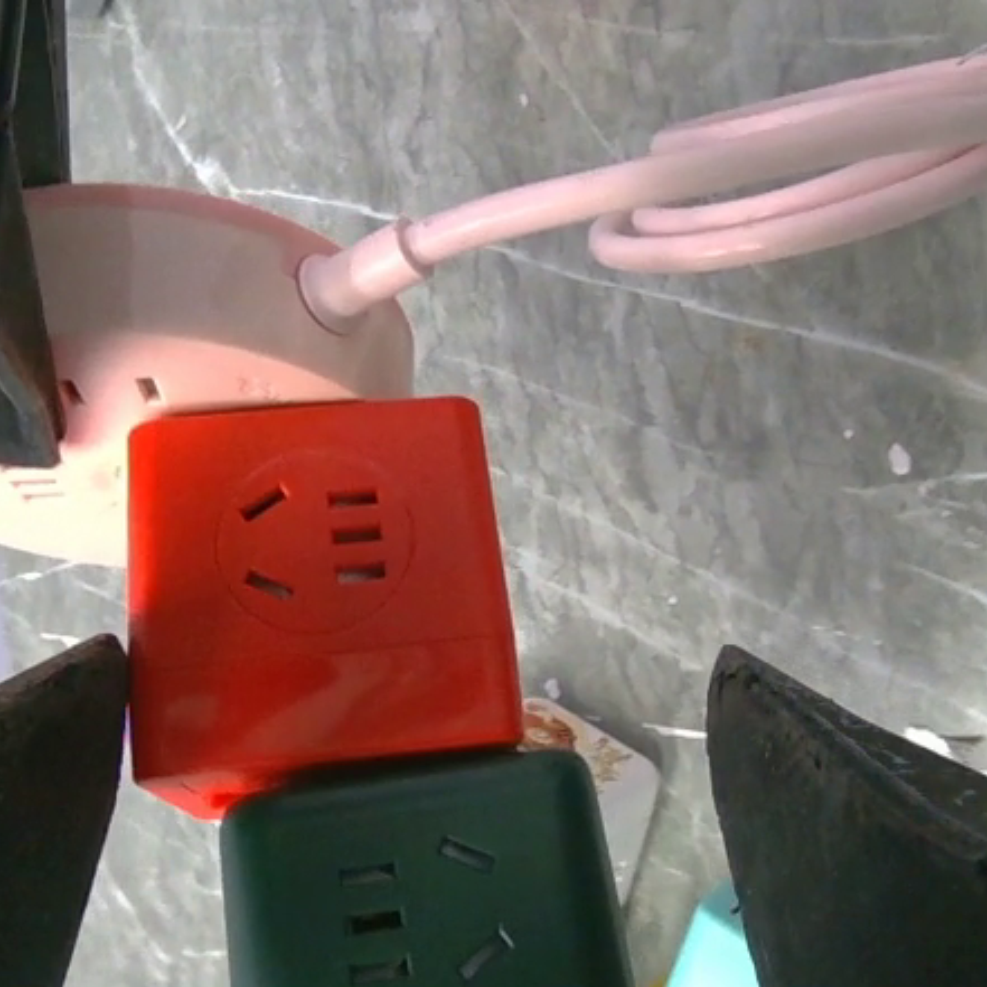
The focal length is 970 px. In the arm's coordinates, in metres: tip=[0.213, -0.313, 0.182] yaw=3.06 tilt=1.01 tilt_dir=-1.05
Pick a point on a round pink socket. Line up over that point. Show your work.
Round pink socket: pixel (186, 334)
Where the gripper would land: (418, 656)
Offset right in the image: about -0.025 m
Offset up in the image: about 0.048 m
Image right, in the arm's axes = (cos(yaw), sin(yaw)) = (cos(3.06), sin(3.06)) = (-0.997, 0.082)
Image up, in the arm's axes = (-sin(yaw), cos(yaw)) = (-0.082, -0.997)
Move = offset right * image right + offset up * image up = -0.025 * (-0.997, 0.082) + 0.048 * (-0.082, -0.997) = (0.021, -0.050) m
Target = tip + move = (0.213, -0.313) + (0.021, -0.050) = (0.234, -0.363) m
Distance to move = sqrt(0.021^2 + (-0.050)^2) = 0.054 m
Lined up to begin with (within 0.02 m)? 0.054 >= 0.02, so no
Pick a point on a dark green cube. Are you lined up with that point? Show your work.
Dark green cube: pixel (417, 878)
Where the gripper would land: (418, 656)
Offset right in the image: about 0.014 m
Offset up in the image: about -0.026 m
Image right, in the arm's axes = (cos(yaw), sin(yaw)) = (cos(3.06), sin(3.06)) = (-0.997, 0.082)
Image up, in the arm's axes = (-sin(yaw), cos(yaw)) = (-0.082, -0.997)
Move = offset right * image right + offset up * image up = 0.014 * (-0.997, 0.082) + (-0.026) * (-0.082, -0.997) = (-0.012, 0.027) m
Target = tip + move = (0.213, -0.313) + (-0.012, 0.027) = (0.201, -0.286) m
Distance to move = sqrt((-0.012)^2 + 0.027^2) = 0.030 m
Lined up (within 0.02 m)? 0.030 >= 0.02, so no
